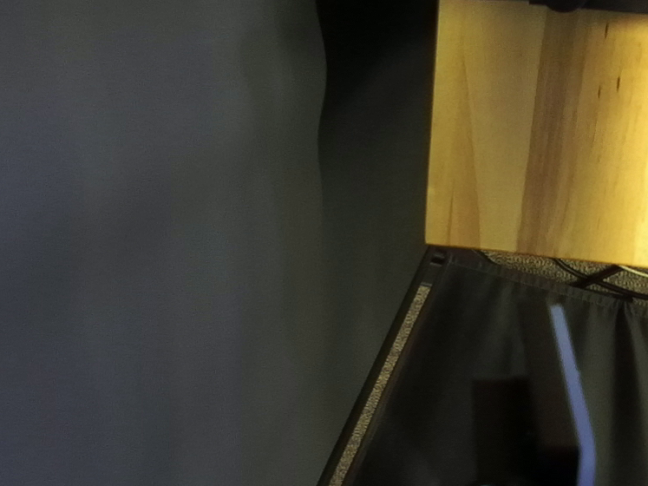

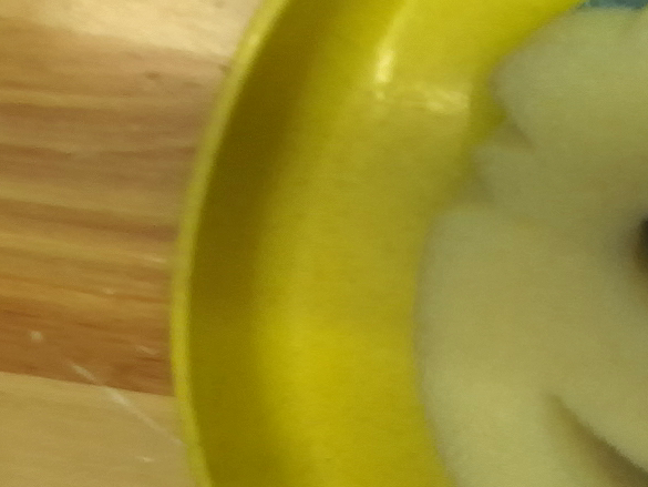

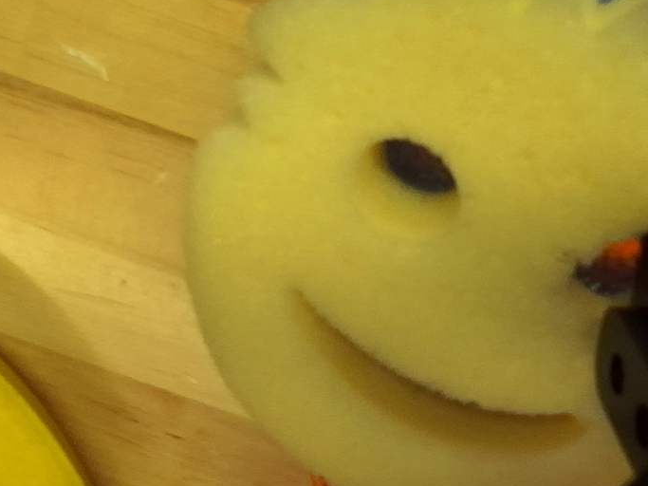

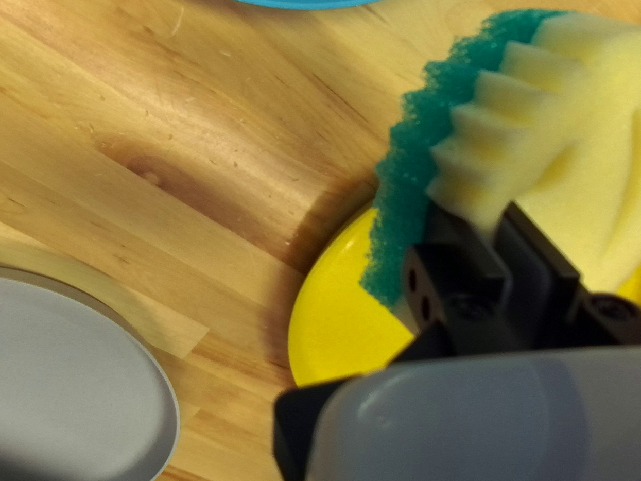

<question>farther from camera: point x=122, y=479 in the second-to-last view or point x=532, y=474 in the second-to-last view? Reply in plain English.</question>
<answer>My answer is point x=122, y=479 in the second-to-last view.</answer>
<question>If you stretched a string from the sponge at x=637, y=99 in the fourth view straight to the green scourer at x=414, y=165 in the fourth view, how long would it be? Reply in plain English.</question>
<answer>About 2.3 in, straight-line.</answer>
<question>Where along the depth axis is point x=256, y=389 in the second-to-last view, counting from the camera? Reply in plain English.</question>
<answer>Looks like 6.9 in.</answer>
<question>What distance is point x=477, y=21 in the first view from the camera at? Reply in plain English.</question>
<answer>It's roughly 19.4 in from the lens.</answer>
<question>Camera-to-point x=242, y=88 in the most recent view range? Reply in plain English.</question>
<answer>Around 10.9 in.</answer>
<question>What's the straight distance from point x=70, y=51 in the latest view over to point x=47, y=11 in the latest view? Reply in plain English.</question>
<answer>They're about 0.8 in apart.</answer>
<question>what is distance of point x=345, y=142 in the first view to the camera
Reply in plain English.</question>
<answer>Approximately 28.7 in.</answer>
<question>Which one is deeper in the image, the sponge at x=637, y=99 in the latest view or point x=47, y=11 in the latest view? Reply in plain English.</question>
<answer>point x=47, y=11 in the latest view</answer>
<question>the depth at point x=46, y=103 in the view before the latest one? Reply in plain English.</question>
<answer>10.2 in from the camera.</answer>
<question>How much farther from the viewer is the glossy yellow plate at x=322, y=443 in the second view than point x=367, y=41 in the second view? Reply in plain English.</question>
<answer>by 1.6 in</answer>
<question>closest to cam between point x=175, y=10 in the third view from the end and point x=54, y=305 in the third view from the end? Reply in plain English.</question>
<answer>That would be point x=175, y=10 in the third view from the end.</answer>
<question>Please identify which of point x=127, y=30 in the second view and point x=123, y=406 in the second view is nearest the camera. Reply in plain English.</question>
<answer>Point x=127, y=30 in the second view is nearer.</answer>
